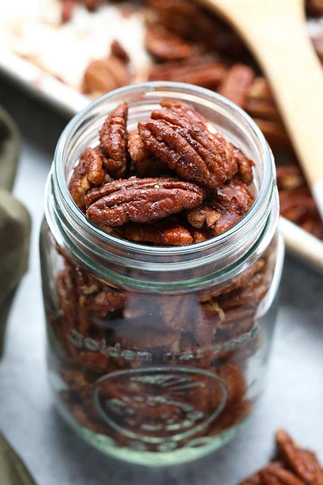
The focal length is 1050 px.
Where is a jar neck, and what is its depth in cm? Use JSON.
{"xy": [161, 258], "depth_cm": 31.8}
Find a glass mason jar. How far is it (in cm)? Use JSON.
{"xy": [159, 303], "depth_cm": 33.7}
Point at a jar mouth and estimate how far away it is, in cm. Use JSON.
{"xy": [146, 250], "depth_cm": 31.5}
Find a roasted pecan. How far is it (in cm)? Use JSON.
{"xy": [143, 201], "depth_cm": 31.8}
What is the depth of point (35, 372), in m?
0.437
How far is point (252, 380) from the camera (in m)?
0.400
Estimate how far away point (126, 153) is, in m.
0.337
